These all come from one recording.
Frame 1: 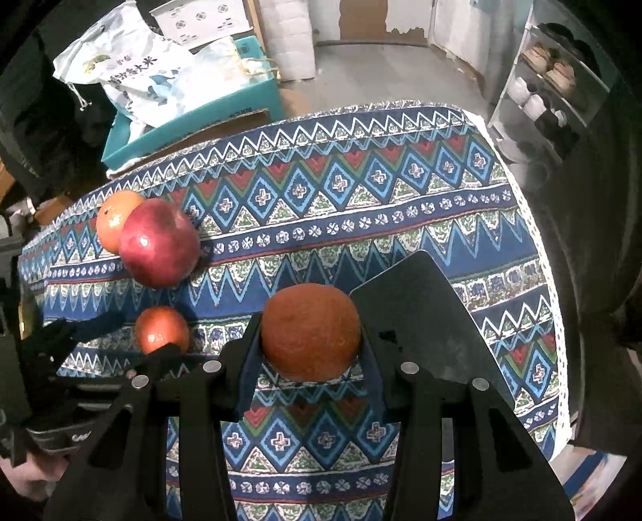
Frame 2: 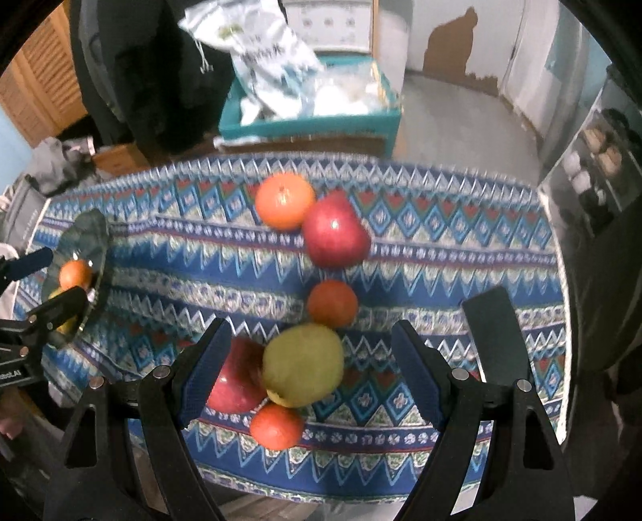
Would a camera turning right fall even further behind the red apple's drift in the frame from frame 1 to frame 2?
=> no
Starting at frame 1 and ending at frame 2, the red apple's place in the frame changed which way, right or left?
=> right
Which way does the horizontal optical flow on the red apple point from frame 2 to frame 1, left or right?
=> left
